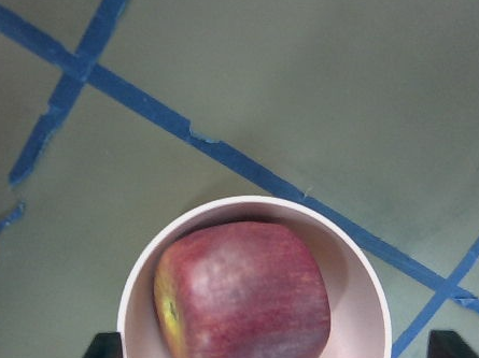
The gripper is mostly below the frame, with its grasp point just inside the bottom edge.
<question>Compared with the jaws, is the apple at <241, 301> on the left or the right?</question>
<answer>left</answer>
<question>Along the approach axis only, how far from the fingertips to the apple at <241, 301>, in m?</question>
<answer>0.045 m</answer>
